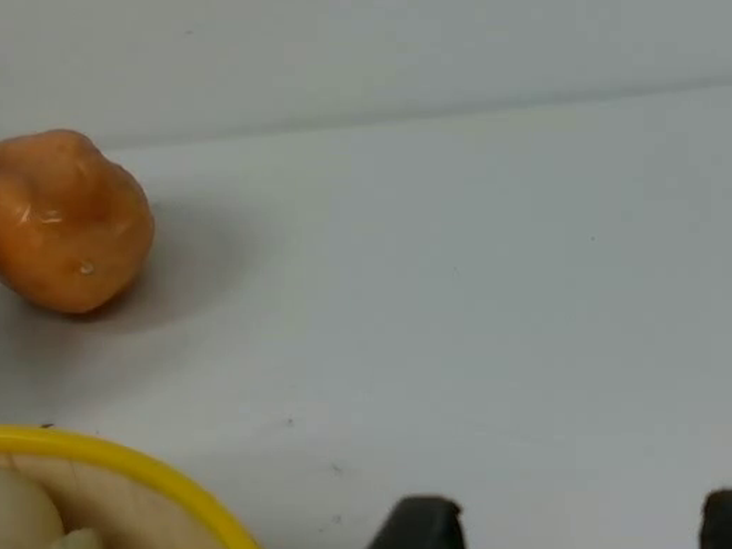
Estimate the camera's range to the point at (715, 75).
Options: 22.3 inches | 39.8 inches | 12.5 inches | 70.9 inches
22.3 inches
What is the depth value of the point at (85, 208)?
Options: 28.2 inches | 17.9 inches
17.9 inches
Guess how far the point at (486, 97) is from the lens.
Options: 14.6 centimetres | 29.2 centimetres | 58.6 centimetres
58.6 centimetres
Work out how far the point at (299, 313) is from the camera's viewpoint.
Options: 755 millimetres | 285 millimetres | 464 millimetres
464 millimetres
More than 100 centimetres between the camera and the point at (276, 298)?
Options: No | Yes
No
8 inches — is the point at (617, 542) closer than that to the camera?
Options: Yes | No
No
